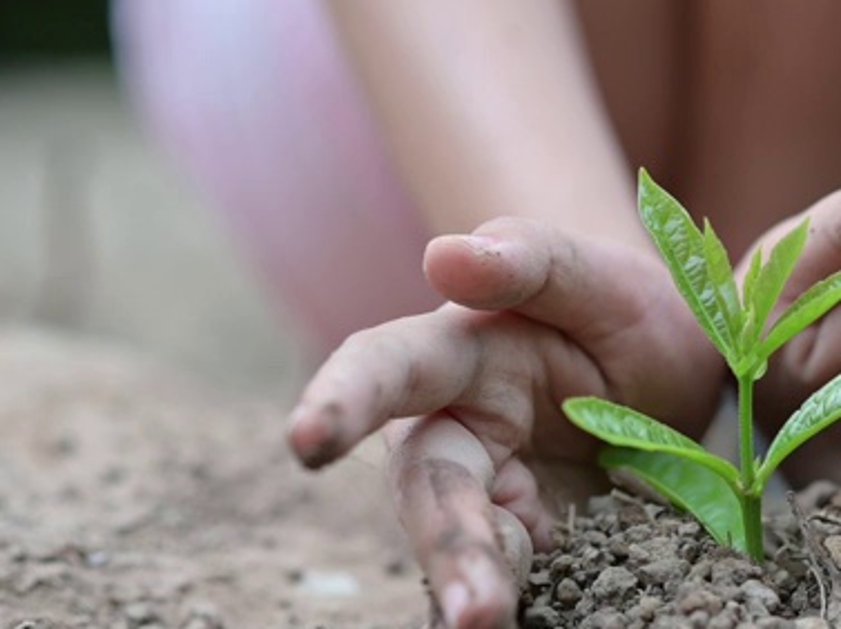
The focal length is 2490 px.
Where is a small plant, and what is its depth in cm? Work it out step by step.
Location: (748, 366)
Endpoints: (672, 500), (806, 224)
Span in pixels = √((806 - 672)² + (500 - 224)²) = 307 px
Physical span ≈ 7.8 cm
Depth = focal length · physical span / span in pixels = 2490 · 7.8 / 307 = 63.3 cm
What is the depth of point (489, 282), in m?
0.621
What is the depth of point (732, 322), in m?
0.633
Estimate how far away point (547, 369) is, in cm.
67.3
